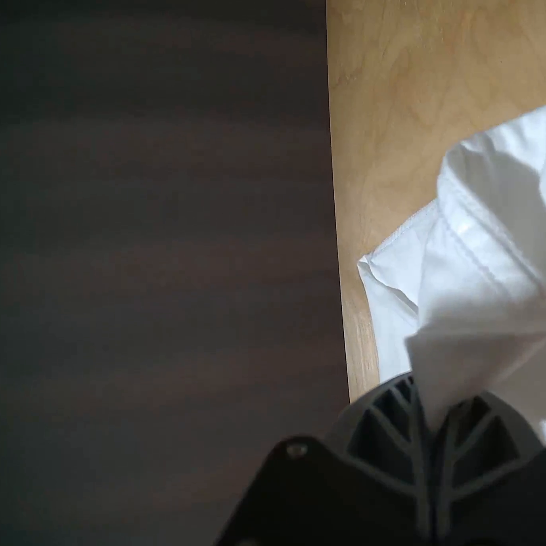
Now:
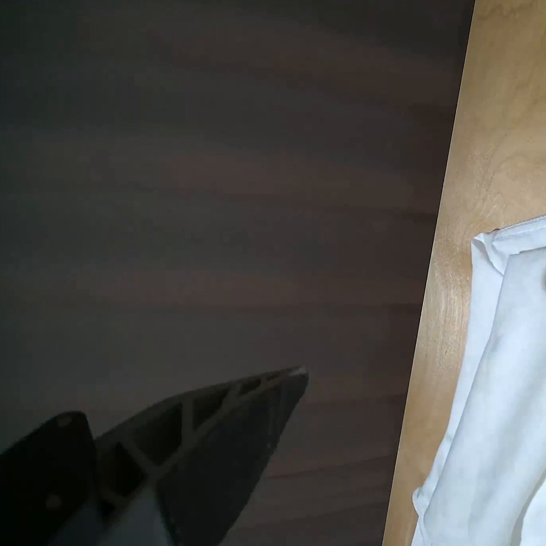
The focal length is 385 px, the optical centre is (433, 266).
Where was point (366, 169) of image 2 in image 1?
[294, 238]
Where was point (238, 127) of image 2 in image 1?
[165, 224]
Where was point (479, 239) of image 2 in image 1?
[363, 261]
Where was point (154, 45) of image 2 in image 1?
[75, 164]
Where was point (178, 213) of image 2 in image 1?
[122, 316]
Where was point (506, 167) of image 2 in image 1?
[371, 197]
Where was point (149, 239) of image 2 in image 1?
[99, 346]
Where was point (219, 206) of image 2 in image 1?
[159, 301]
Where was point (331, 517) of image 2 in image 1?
out of view
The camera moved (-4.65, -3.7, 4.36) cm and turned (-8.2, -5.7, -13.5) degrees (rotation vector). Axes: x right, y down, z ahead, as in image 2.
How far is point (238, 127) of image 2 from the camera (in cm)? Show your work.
Same point in image 1: (165, 224)
Lens distortion: too large to triangulate
Estimated depth ~ 64.1 cm
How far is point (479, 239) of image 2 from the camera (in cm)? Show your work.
Same point in image 1: (363, 261)
Lens distortion: small
Without the rotation = (363, 261) rotated by (8.2, 5.7, 13.5) degrees = (411, 194)
Parallax in x = 411 - 479 = -68 px
Pixels from centre = 411 - 433 = -22 px
Depth = (focal length * move right - pixels from centre * move ahead) / parallax = (385 * (-4.65) - (-22) * 4.36) / (-68) = (-1790.25 - (-95.92)) / (-68) = -1694.33 / (-68) = 24.9 cm
